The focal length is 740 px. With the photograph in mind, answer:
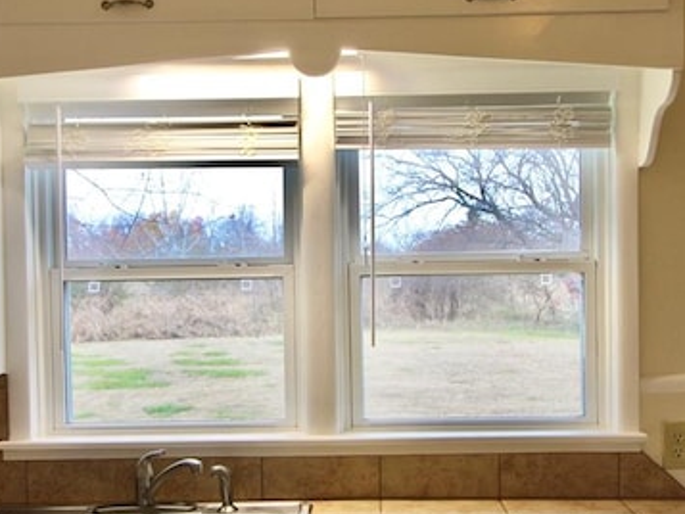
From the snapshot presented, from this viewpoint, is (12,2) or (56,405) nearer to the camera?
(12,2)

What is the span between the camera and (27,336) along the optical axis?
77.0 inches

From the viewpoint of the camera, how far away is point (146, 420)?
79.8 inches

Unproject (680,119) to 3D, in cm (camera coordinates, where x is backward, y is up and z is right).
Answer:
(-191, 35, 86)

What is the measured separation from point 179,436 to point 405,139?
987 mm

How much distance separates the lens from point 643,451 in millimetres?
1883

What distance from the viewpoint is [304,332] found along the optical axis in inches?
77.2

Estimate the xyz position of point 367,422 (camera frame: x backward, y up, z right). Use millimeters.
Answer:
(-1991, -453, 68)

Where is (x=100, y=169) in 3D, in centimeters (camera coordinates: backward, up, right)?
(-205, 23, -66)

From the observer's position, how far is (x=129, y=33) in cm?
168

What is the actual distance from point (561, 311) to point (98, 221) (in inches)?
50.7

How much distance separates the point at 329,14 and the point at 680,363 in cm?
123

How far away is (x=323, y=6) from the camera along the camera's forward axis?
168 cm

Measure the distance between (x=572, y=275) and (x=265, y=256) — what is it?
0.84 m

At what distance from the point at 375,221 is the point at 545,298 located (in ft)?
1.69

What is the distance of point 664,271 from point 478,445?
659 mm

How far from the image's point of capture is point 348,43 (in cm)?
168

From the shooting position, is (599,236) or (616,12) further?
(599,236)

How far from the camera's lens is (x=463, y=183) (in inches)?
79.3

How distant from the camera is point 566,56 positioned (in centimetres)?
166

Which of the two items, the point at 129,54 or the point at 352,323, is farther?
the point at 352,323
